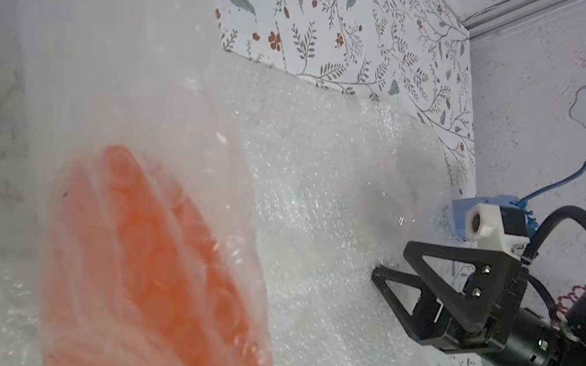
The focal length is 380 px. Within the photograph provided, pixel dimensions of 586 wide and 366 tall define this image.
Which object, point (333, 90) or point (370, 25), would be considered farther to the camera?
point (370, 25)

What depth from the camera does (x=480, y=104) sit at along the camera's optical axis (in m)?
0.764

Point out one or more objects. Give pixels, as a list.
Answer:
- orange plate [150, 329]

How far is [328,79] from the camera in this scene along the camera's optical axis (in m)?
0.396

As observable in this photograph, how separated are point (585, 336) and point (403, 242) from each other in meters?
0.182

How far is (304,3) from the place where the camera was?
0.385 m

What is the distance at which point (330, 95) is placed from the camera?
394 mm

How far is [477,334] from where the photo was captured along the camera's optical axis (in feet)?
1.060

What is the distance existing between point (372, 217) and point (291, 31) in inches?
7.65

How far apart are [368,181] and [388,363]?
0.607ft

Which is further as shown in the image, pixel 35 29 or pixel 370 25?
pixel 370 25

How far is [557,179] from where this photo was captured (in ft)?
2.221

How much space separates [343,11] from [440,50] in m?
0.240

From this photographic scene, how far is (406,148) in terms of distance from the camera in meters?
0.491

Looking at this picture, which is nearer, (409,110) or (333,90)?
(333,90)

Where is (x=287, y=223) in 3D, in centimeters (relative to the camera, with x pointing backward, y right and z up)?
(-32.6, -0.6, -3.4)

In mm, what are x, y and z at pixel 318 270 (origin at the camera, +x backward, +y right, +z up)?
(-345, 22, -75)

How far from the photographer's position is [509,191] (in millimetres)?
723
